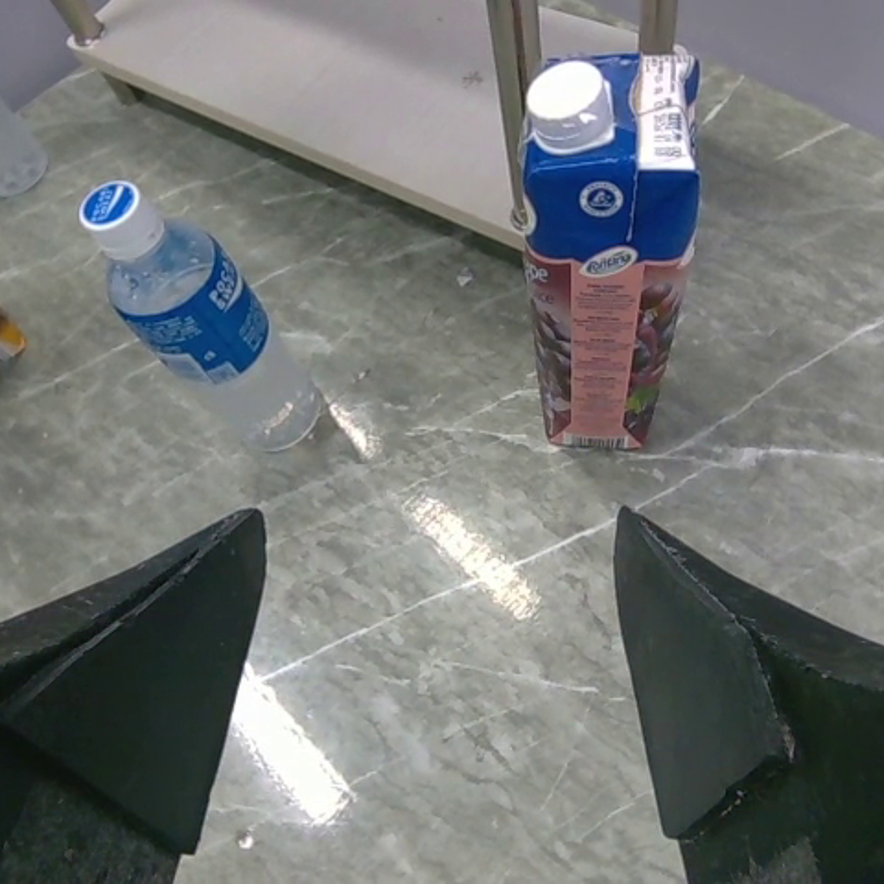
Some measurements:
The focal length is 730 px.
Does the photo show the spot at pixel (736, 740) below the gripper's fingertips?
yes
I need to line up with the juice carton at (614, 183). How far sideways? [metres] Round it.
right: 0.06
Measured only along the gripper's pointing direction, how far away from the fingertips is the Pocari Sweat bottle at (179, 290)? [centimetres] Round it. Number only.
20
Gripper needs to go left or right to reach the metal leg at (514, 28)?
right
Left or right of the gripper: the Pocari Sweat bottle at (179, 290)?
left
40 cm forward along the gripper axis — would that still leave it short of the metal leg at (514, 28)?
no
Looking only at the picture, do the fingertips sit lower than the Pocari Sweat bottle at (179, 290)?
yes
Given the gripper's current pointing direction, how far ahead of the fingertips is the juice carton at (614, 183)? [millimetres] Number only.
161
